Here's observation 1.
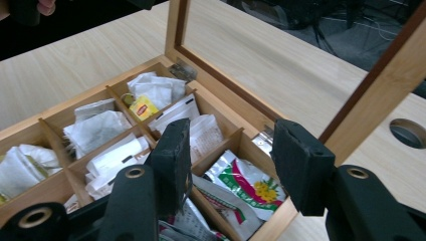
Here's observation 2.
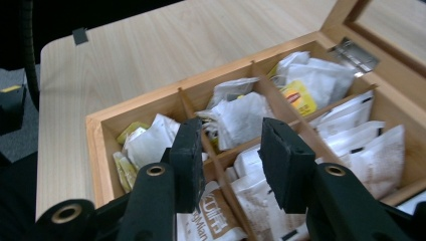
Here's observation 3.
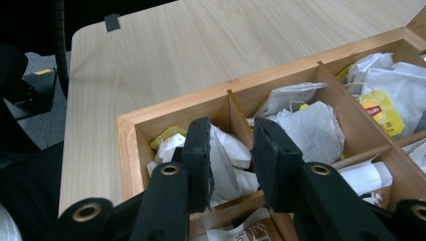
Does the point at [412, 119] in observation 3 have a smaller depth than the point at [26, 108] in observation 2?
Yep
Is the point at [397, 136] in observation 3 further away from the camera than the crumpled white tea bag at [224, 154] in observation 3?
Yep
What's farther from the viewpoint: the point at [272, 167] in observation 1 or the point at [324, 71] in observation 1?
The point at [324, 71] in observation 1
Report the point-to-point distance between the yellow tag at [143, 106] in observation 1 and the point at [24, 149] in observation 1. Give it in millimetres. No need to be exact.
113 mm
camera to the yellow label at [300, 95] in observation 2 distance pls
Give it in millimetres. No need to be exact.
184 mm
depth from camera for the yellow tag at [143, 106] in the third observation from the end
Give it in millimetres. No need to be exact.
237 mm
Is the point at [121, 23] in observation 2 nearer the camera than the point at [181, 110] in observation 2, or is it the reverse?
The point at [181, 110] in observation 2
